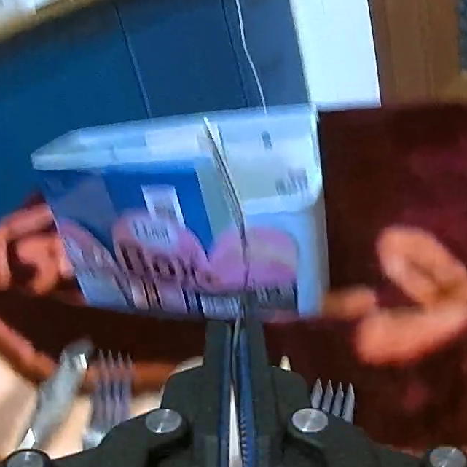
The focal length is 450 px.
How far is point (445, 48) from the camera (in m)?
1.225
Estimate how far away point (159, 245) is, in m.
0.260
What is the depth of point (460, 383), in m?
0.197
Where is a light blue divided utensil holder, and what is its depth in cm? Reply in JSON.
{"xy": [146, 209], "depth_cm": 24.7}
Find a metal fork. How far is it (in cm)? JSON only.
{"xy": [113, 370], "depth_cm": 25.9}
